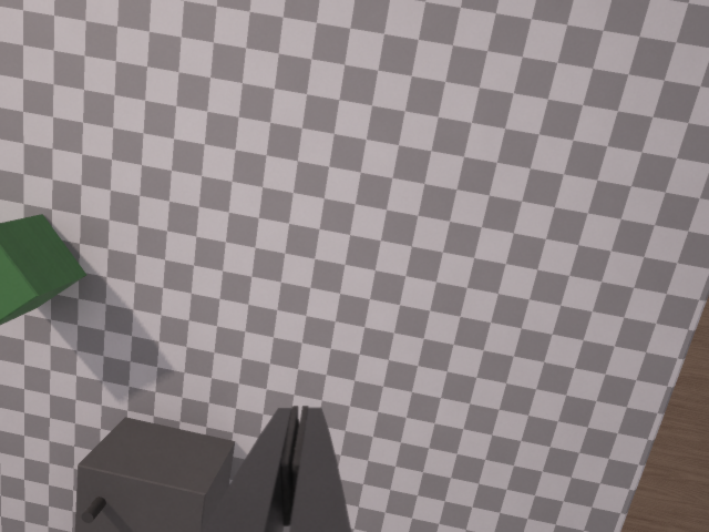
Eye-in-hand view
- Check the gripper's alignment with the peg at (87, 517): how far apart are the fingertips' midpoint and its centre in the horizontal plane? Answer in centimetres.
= 13
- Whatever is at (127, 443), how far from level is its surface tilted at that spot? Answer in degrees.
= 90
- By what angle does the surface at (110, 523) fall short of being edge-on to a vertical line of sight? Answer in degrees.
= 90
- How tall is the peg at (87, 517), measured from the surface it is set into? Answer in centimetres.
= 1
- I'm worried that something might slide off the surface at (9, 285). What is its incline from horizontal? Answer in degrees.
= 0
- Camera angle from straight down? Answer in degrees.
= 15
